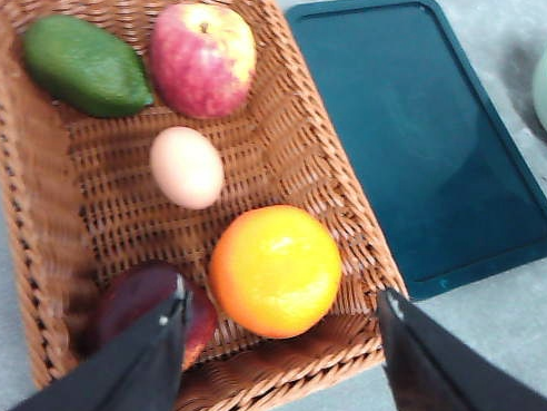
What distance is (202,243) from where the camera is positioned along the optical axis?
0.34m

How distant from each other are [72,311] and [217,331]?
0.284ft

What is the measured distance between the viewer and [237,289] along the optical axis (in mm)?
279

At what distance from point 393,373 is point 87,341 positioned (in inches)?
7.95

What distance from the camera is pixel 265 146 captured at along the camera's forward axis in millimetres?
372

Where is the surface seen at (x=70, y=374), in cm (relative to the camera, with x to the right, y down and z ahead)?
(-3.4, 2.9, 8.9)

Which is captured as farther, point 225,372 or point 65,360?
point 225,372

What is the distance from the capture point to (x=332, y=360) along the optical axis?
0.895 ft

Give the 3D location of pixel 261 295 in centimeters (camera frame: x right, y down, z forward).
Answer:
(-0.6, 4.9, 27.6)

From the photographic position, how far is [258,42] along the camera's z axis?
37.1cm

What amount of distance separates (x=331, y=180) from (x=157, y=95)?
0.15 metres

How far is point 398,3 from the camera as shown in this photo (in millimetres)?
469

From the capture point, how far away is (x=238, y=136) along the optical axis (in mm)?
378

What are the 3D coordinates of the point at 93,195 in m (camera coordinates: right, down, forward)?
(-0.118, -0.007, 0.338)

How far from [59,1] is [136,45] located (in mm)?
60

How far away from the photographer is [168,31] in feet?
1.04

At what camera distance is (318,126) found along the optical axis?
33.2 centimetres

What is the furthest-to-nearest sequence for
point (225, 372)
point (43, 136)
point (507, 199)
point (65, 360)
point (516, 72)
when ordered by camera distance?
point (516, 72) → point (507, 199) → point (43, 136) → point (225, 372) → point (65, 360)

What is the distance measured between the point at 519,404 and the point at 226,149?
31.1 cm

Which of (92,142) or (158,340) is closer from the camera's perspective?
(158,340)

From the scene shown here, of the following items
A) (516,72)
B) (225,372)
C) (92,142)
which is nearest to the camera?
(225,372)

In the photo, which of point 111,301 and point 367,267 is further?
point 367,267

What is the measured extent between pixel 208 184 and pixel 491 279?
0.752 feet
